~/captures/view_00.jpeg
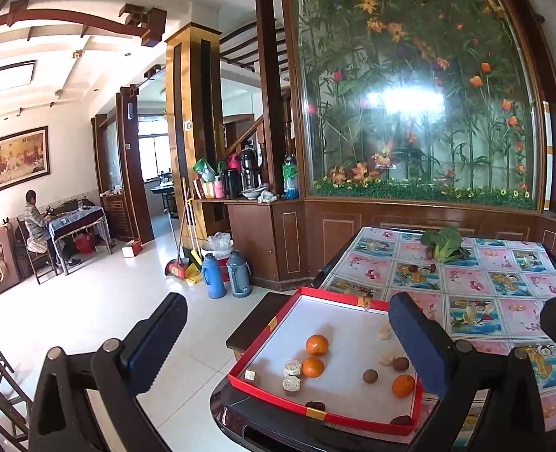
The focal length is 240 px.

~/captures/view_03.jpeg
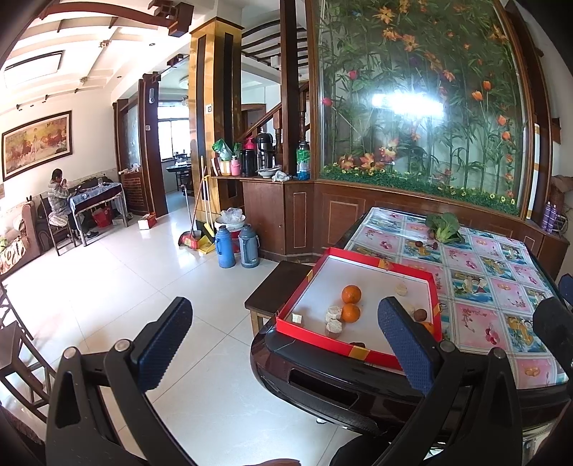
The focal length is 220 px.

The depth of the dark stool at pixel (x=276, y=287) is 34.5 inches.
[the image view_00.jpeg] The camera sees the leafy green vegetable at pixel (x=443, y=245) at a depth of 22.5 inches.
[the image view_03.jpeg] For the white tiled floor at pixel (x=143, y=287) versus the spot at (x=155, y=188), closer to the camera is the white tiled floor at pixel (x=143, y=287).
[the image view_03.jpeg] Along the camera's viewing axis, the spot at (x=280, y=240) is 74.4 inches out.
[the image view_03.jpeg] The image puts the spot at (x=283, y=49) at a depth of 53.2 inches.
